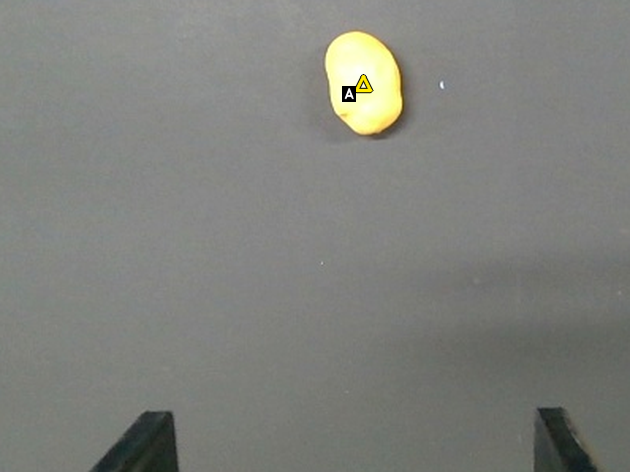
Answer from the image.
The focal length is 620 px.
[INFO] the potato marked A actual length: 9.6 cm
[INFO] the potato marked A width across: 6.8 cm
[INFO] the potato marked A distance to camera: 54.6 cm
